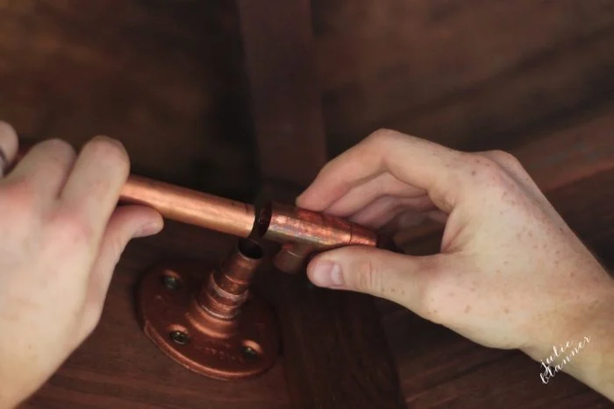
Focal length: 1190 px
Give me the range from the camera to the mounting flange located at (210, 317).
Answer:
25.8 inches
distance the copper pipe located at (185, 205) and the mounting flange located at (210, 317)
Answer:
3.3 inches
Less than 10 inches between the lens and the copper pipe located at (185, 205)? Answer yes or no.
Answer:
no
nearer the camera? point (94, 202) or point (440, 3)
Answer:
point (94, 202)
